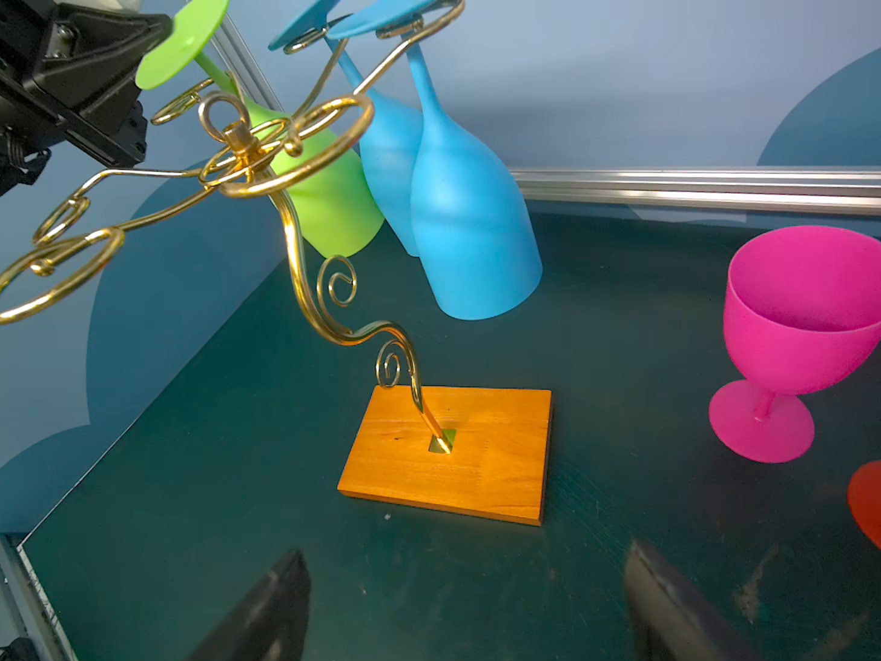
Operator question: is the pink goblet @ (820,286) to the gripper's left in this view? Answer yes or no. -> no
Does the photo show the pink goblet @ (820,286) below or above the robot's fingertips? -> above
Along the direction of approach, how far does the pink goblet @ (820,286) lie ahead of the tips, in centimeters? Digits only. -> 19.6
